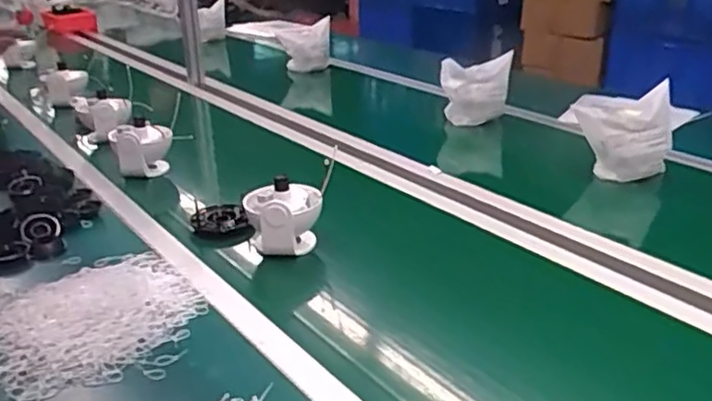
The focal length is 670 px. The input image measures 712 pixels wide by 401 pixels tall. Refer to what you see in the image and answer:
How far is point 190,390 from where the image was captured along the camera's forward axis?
718 millimetres

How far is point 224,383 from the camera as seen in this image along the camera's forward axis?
0.730 m

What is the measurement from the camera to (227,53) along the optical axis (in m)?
2.407

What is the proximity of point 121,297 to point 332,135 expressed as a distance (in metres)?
0.725

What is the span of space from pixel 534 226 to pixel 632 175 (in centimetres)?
24.5

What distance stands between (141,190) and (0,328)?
0.539 meters

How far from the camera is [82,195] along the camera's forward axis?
1158mm

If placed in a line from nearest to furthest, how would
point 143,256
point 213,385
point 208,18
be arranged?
point 213,385 → point 143,256 → point 208,18

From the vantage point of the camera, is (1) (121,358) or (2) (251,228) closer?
(1) (121,358)

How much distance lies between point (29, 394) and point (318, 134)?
88.2 centimetres

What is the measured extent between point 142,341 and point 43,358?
0.108m

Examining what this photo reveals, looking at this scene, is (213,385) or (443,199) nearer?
(213,385)

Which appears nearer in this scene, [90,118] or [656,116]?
[656,116]

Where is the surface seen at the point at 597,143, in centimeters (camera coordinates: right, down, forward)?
(43.8, -10.3, 122.1)

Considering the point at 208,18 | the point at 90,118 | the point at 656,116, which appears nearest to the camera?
the point at 656,116

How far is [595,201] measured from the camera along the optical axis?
1.274 meters

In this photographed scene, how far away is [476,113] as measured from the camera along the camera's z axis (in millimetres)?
1498

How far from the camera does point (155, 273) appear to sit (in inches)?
36.18

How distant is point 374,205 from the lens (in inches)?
40.43

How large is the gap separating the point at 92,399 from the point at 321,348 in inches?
10.79

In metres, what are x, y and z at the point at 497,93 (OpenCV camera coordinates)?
(0.309, -0.234, 1.474)

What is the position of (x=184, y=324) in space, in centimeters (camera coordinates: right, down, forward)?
(-21.1, 15.3, 82.9)

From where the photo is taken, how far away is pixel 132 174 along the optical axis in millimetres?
1267
